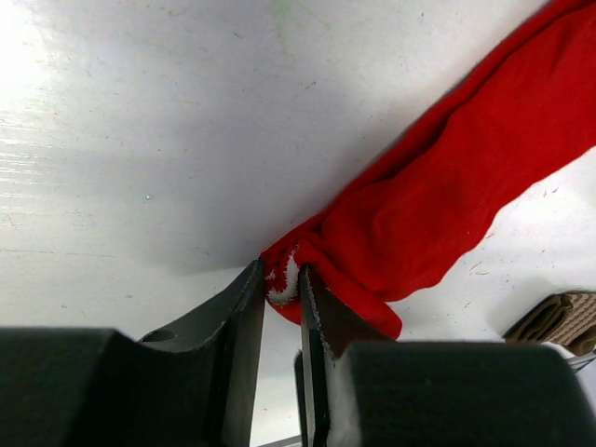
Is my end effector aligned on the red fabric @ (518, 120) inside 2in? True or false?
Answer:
false
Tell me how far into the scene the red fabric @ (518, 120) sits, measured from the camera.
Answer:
approximately 5.7in
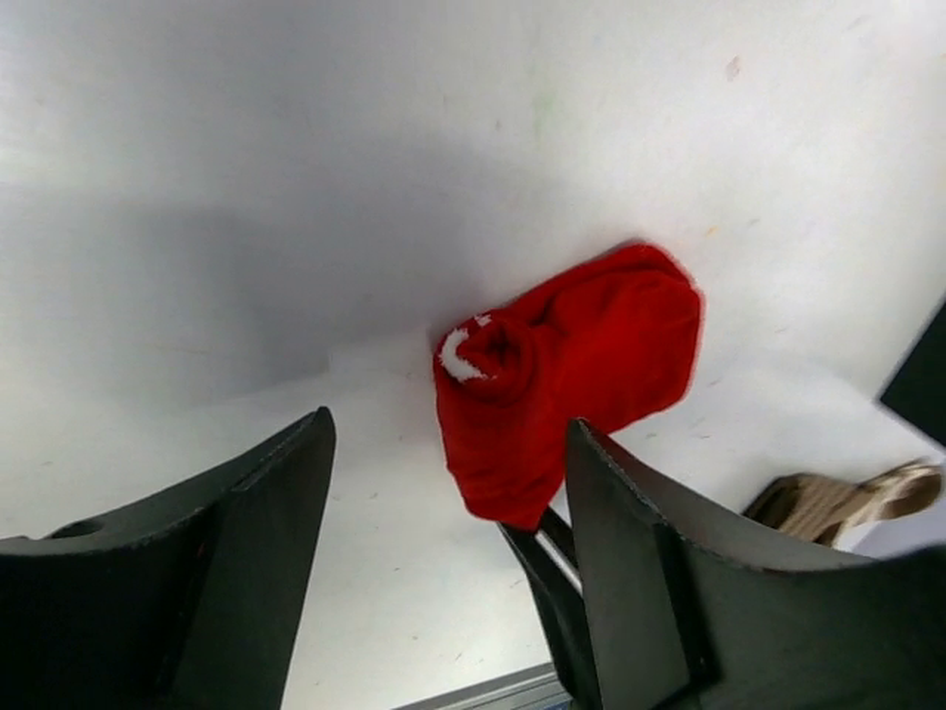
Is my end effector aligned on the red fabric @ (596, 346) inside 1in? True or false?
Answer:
false
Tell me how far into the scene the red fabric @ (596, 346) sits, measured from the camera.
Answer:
approximately 7.7in
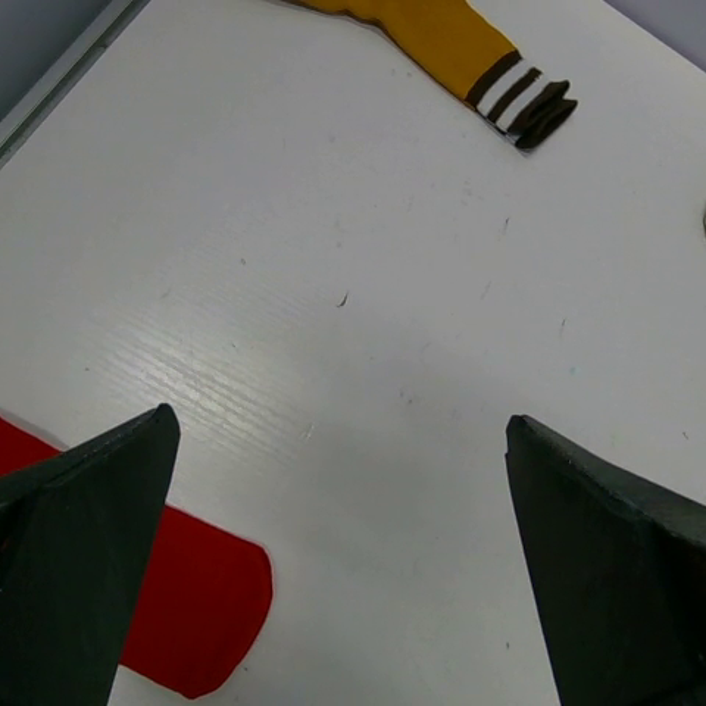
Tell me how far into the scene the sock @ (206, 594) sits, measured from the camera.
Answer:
approximately 12.5in
